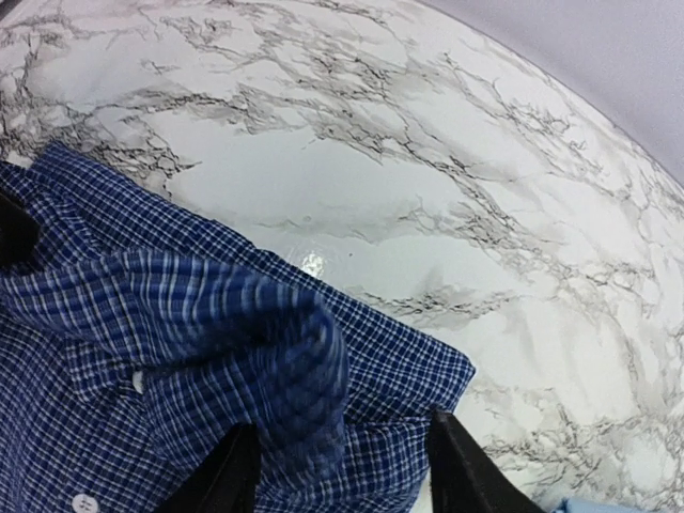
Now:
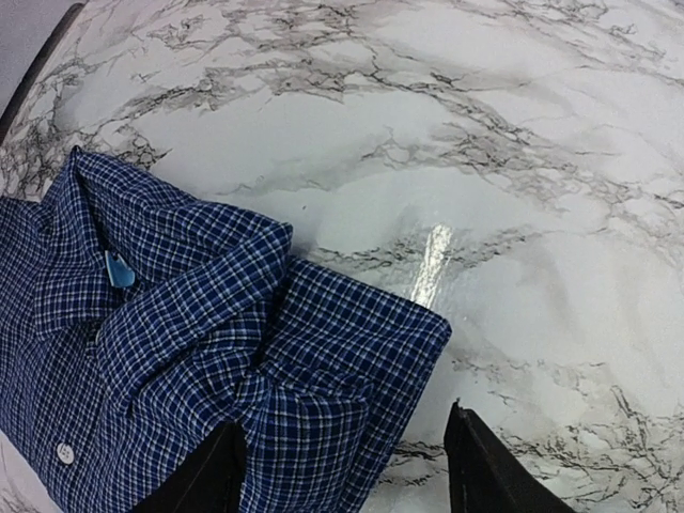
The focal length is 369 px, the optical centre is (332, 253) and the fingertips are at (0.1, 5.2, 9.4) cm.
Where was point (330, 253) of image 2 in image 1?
[374, 298]
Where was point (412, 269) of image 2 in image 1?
[436, 317]
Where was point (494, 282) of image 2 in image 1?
[489, 330]
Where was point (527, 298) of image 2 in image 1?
[508, 343]
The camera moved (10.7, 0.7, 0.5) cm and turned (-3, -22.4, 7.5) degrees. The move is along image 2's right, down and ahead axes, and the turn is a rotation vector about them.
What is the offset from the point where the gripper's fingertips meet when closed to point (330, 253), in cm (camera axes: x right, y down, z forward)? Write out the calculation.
Same point in image 1: (374, 298)
Lens distortion: small
Corrected for the turn = (374, 298) rotated by (3, 22.4, -7.5) degrees = (540, 266)
Disparity in x = 540 − 330 = 210 px
Pixels from centre = 540 − 332 = 208 px
Depth = (focal length × move right − pixels from centre × move ahead) ÷ disparity = (369 × 10.7 − 208 × 0.5) ÷ 210 = (3948.3 − 104) ÷ 210 = 3844.3 ÷ 210 = 18.3 cm
Right of the camera = (x − centre x) × depth ÷ focal length = (330 − 332) × 18.3 ÷ 369 = -0.1 cm
Down from the camera = (y − centre y) × depth ÷ focal length = (253 − 253) × 18.3 ÷ 369 = 0.0 cm
From the fingertips = (right, down, depth) − fingertips = (-0.1, 0.0, 18.3) − (0.1, 5.2, 9.4) = (-0.2, -5.2, 8.9) cm
Between the fingers? no
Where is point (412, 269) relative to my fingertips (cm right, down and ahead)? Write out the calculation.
Same point in image 1: (436, 317)
Lens distortion: small
Corrected for the turn = (436, 317) rotated by (3, 22.4, -7.5) degrees = (628, 281)
Disparity in x = 628 − 412 = 216 px
Pixels from centre = 628 − 332 = 296 px
Depth = (focal length × move right − pixels from centre × move ahead) ÷ disparity = (369 × 10.7 − 296 × 0.5) ÷ 216 = (3948.3 − 148) ÷ 216 = 3800.3 ÷ 216 = 17.6 cm
Right of the camera = (x − centre x) × depth ÷ focal length = (412 − 332) × 17.6 ÷ 369 = 3.8 cm
Down from the camera = (y − centre y) × depth ÷ focal length = (269 − 253) × 17.6 ÷ 369 = 0.8 cm
From the fingertips = (right, down, depth) − fingertips = (3.8, 0.8, 17.6) − (0.1, 5.2, 9.4) = (3.7, -4.4, 8.2) cm
Between the fingers? no
